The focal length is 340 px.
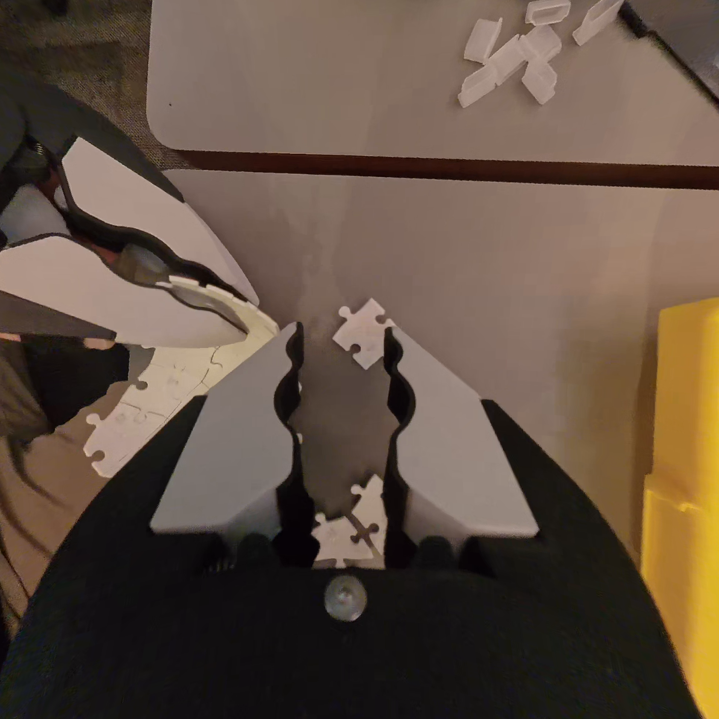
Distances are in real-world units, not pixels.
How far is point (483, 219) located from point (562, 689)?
165 millimetres

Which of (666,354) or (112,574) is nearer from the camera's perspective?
(112,574)

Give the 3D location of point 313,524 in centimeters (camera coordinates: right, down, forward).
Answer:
(-2.8, 9.5, 19.6)

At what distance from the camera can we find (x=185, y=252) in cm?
14.9

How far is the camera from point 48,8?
0.965 m

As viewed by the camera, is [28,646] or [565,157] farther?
[565,157]

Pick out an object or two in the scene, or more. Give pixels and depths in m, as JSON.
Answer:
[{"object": "yellow bin", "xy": [706, 439], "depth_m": 0.109}, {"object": "jigsaw puzzle", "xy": [173, 377], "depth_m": 0.187}]

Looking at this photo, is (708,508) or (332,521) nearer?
(708,508)

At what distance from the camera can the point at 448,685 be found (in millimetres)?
42

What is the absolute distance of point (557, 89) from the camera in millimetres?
164

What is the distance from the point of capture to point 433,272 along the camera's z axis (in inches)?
6.79

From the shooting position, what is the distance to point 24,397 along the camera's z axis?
0.401 metres

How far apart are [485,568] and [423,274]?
5.46 inches

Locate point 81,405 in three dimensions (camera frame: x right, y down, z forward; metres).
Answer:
(-0.360, 0.059, 0.425)

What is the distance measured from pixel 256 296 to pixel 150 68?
17.0 centimetres

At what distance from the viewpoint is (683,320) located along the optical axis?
11.7cm

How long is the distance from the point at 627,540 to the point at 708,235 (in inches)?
5.31

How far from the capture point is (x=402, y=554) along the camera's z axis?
18.6cm
